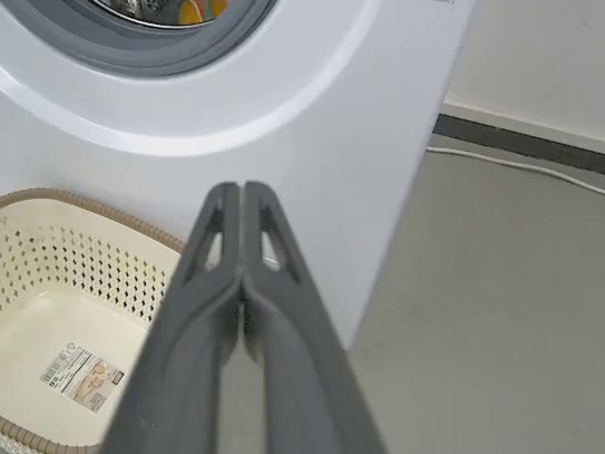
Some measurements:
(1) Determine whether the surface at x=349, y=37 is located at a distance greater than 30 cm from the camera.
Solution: Yep.
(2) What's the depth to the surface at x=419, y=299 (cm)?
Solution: 77.8 cm.
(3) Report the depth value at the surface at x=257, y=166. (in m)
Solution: 0.508 m.
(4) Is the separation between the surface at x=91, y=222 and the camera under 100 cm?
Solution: Yep.
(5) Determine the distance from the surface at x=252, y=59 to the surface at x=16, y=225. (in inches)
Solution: 14.0 in.
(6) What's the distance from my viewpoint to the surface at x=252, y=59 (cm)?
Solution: 45.6 cm.
